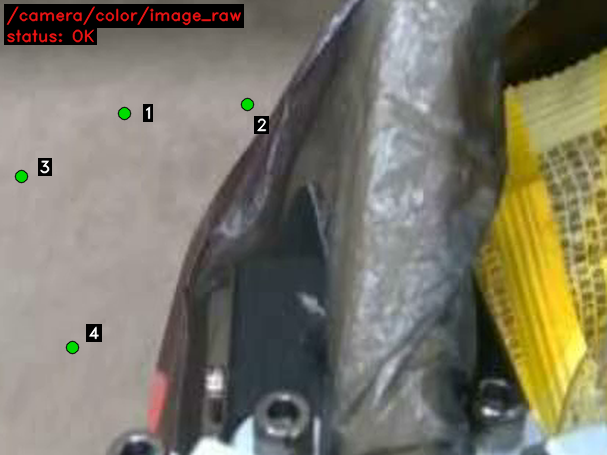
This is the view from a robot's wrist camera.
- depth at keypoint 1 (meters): 0.50
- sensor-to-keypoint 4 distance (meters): 0.43
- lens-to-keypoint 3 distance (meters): 0.48
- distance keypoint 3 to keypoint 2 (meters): 0.16
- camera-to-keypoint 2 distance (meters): 0.51
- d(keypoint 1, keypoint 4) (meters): 0.14
